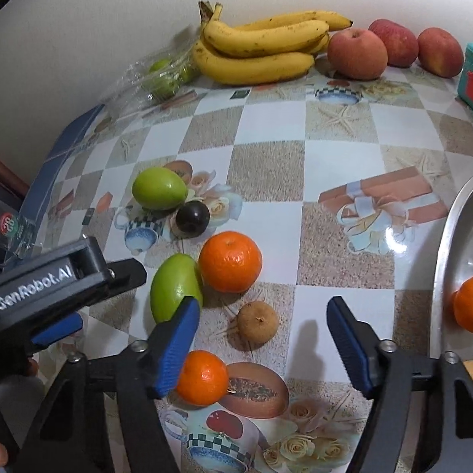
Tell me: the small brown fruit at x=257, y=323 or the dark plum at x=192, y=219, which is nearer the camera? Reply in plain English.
In this photo, of the small brown fruit at x=257, y=323 and the dark plum at x=192, y=219, the one closer to the camera is the small brown fruit.
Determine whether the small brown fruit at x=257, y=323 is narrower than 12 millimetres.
nope
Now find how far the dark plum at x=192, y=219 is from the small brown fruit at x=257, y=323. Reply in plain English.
The straight-line distance between the small brown fruit at x=257, y=323 and the dark plum at x=192, y=219 is 3.6 inches.
